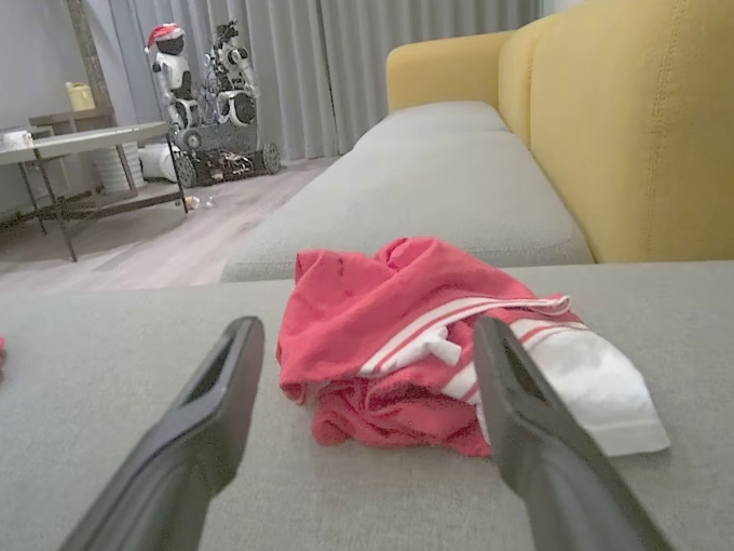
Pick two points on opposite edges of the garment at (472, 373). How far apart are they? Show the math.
Real span ≈ 12.5 cm
Opposite edges: (472, 257), (472, 455)
Span in pixels = 455 - 257 = 198 px
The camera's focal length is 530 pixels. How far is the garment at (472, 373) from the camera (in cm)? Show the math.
Depth = focal length * real span / span in pixels = 530 * 12.5 / 198 = 33.5 cm
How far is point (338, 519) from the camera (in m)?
0.270
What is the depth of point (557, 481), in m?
0.073
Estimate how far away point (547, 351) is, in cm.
30.3
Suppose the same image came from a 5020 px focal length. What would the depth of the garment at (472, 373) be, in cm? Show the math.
Depth = focal length * real span / span in pixels = 5020 * 12.5 / 198 = 316.9 cm
